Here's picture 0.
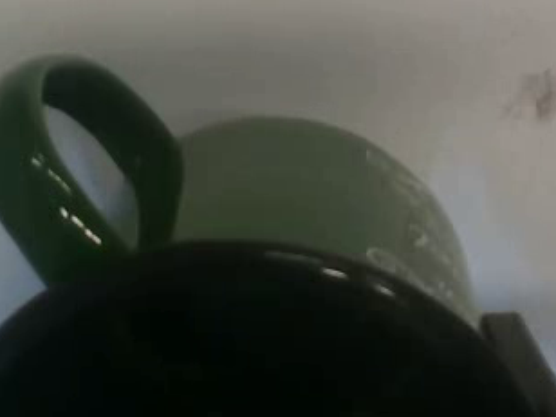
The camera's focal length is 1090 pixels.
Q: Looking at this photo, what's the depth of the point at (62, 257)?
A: 14.6 cm.
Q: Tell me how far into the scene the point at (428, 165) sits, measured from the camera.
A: 24.7 cm.
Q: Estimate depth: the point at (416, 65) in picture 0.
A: 24.0 cm.
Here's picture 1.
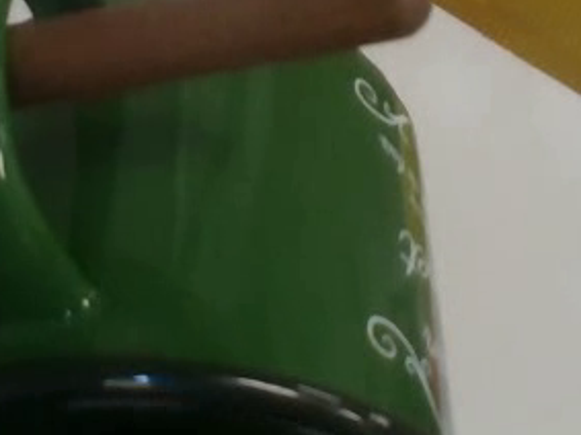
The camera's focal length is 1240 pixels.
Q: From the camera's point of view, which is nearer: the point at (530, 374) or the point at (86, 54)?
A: The point at (86, 54).
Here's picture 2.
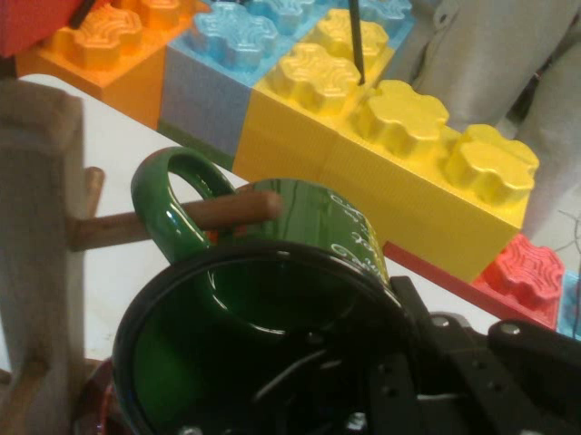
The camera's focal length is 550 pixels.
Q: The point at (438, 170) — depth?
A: 93.7 cm.
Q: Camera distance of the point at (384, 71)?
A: 116.3 cm.
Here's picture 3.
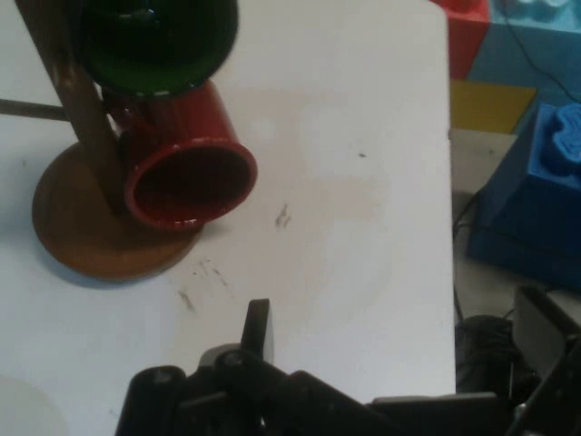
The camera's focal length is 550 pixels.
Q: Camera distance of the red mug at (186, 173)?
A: 47.7 cm.
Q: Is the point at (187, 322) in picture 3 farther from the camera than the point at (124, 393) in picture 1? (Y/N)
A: Y.
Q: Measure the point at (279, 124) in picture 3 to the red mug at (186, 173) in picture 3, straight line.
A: 12.8 cm.
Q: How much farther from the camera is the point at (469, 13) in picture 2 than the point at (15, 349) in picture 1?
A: 83.5 cm.
